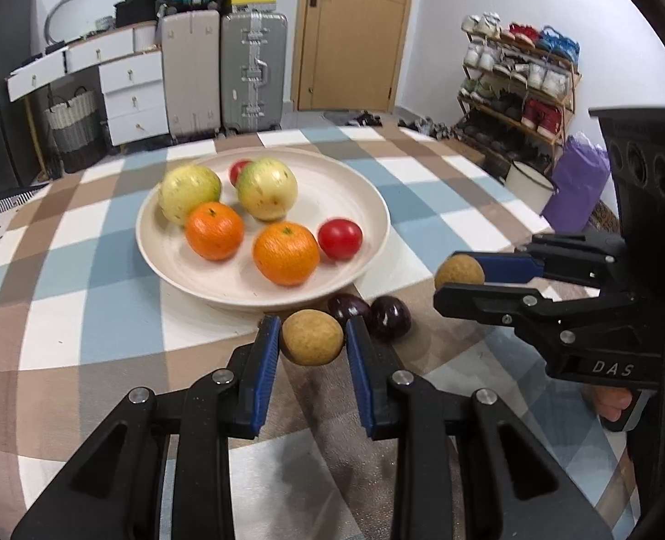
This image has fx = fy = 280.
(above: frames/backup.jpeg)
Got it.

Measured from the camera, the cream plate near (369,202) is 277 millimeters away.
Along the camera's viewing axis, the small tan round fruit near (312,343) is 113 millimeters out.
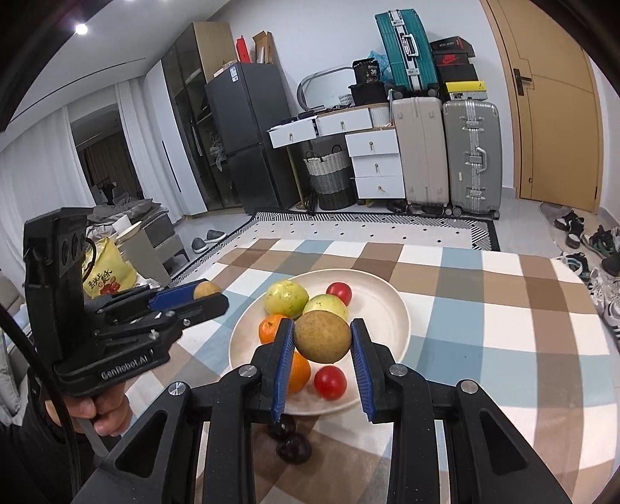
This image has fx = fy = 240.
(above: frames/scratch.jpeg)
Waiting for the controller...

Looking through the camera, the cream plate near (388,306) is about 307 millimeters away.
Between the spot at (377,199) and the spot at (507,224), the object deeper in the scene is the spot at (377,199).
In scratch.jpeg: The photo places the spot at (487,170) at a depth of 1241 millimeters.
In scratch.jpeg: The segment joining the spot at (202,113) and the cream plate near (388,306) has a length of 3319 millimeters.
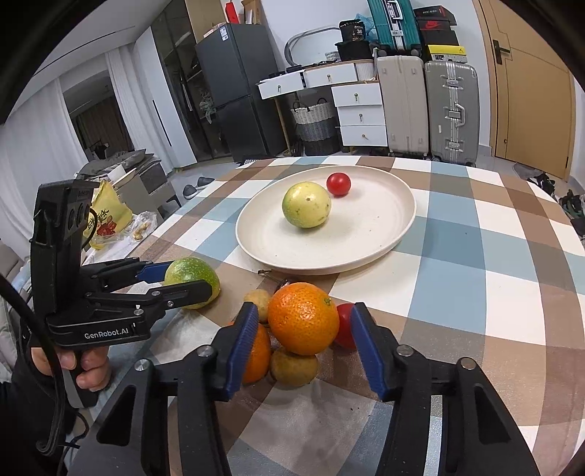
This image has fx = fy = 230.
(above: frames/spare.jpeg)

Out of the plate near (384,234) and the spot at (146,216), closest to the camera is the plate near (384,234).
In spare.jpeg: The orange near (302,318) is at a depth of 127 millimeters.
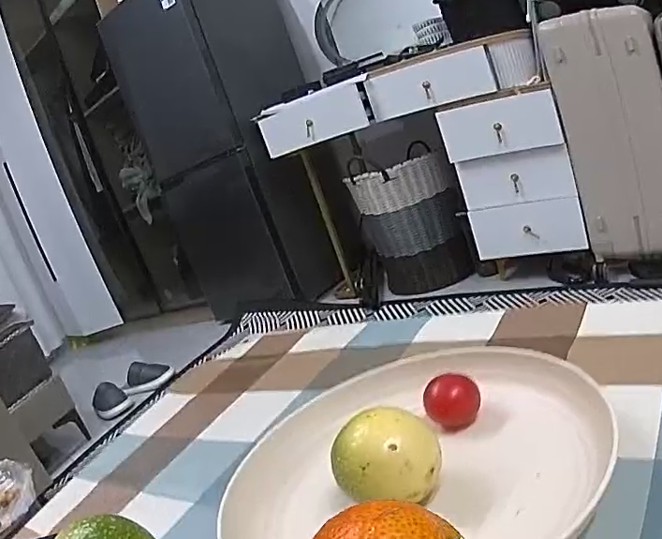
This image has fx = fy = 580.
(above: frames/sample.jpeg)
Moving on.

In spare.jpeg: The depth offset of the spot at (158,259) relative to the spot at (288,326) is 215 millimeters.
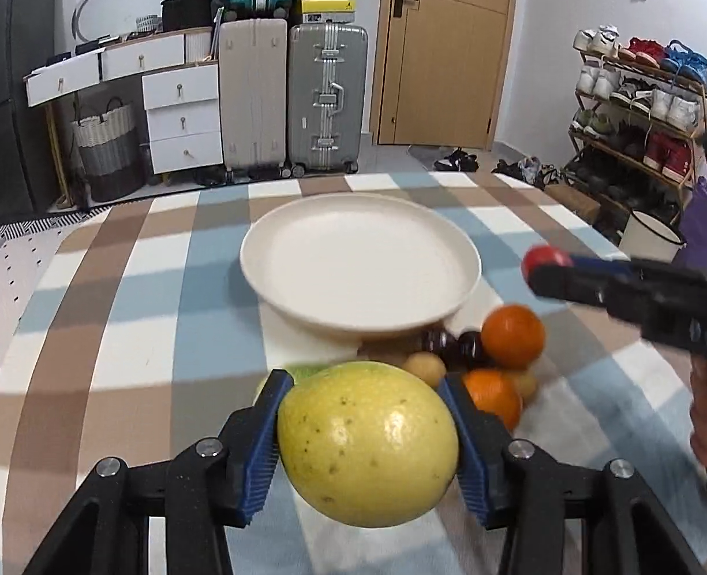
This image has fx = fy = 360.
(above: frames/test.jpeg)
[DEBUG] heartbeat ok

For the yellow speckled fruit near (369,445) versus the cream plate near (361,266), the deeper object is the cream plate.
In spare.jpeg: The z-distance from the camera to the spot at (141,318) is 126 millimeters.
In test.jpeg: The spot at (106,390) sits 225 millimeters from the camera.
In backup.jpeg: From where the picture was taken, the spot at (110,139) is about 1304 millimeters away.
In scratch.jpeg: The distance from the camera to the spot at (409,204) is 1746 millimeters.
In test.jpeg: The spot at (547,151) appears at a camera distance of 2088 millimeters.
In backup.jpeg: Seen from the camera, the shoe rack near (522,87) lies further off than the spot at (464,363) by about 916 millimeters.
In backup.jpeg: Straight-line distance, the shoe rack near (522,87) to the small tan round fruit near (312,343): 1859 millimeters.
